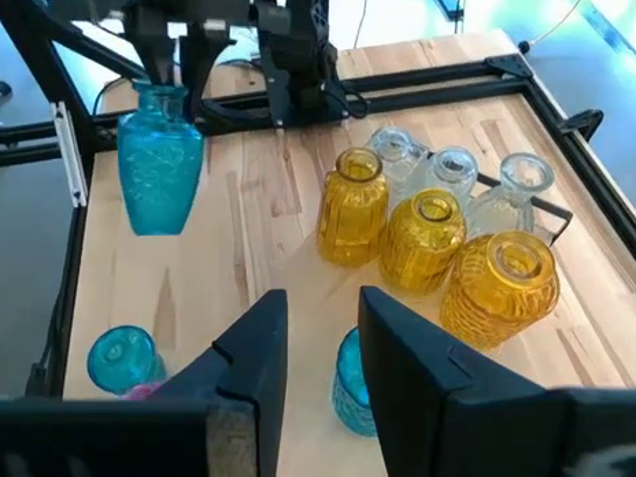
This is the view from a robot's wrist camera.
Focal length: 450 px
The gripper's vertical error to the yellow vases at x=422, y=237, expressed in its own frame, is 6.9 cm down.
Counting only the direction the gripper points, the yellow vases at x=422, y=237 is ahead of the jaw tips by 22.3 cm.
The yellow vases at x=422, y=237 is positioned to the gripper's right.
